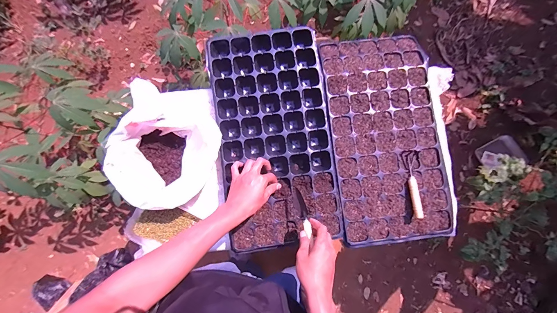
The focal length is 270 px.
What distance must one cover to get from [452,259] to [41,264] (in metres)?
2.110

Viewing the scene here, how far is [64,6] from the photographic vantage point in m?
1.572

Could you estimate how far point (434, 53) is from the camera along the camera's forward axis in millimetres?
1515

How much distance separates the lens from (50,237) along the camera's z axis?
1323 mm

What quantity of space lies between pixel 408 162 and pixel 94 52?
5.250 feet

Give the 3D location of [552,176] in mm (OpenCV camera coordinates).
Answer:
(855, 63, 839)

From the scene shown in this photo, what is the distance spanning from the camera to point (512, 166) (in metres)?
0.863

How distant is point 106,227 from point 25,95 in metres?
0.788

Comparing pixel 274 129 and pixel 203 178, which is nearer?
pixel 203 178

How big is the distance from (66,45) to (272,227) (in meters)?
1.566

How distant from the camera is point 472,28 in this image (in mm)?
1526

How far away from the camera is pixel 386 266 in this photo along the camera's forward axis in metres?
1.419

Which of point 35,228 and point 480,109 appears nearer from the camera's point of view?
point 35,228

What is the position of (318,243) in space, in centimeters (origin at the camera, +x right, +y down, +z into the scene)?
(7.4, 16.2, 50.1)

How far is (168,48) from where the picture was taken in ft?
3.127

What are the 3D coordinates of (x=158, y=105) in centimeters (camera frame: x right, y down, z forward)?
(-32.0, -13.7, 71.4)

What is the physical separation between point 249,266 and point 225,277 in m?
0.799

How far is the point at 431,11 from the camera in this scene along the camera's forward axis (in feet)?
5.022

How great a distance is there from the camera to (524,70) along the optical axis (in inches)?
56.83

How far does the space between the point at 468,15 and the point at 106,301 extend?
203.9cm

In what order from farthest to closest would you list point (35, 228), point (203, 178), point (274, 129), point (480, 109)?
point (480, 109)
point (35, 228)
point (274, 129)
point (203, 178)

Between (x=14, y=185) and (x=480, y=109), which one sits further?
(x=480, y=109)

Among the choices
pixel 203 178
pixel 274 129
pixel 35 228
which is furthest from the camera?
pixel 35 228
